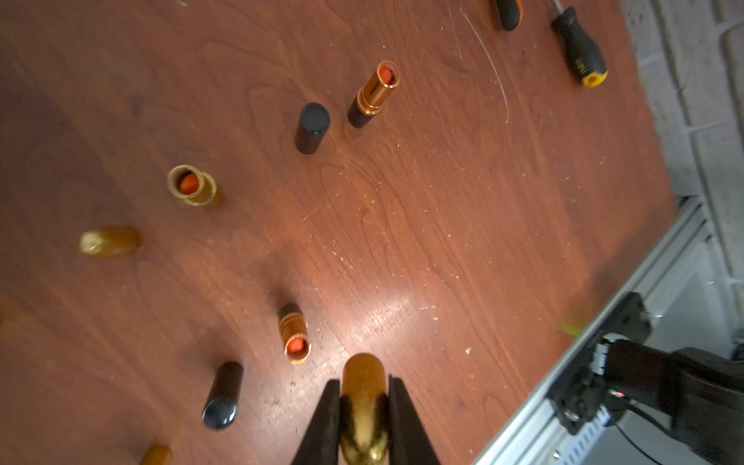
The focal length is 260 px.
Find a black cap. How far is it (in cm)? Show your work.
Position in the image: (314, 123)
Endpoints: (298, 125), (326, 131)
Span in pixels = √((326 − 298)² + (131 − 125)²) = 29 px
True span ≈ 1.9 cm
Distance = focal length × true span ÷ span in pixels = 260 × 1.9 ÷ 29 = 17.0 cm
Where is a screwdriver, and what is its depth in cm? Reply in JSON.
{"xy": [585, 59], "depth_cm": 31.0}
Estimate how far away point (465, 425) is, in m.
0.29
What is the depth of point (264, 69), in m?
0.21
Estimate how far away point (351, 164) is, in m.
0.23
